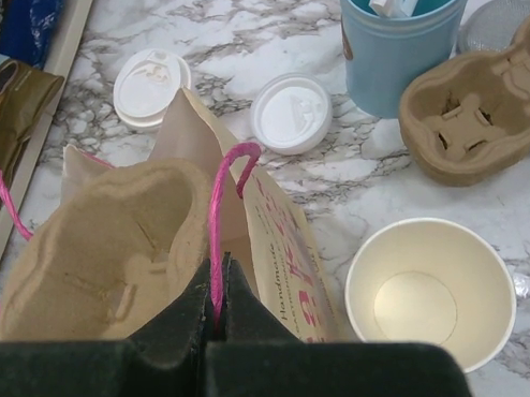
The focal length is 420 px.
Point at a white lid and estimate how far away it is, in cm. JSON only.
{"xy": [293, 106], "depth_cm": 48.0}
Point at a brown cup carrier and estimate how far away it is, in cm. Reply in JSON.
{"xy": [476, 112], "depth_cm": 40.1}
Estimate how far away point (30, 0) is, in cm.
57.0
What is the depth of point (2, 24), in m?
0.60
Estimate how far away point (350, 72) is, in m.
0.45
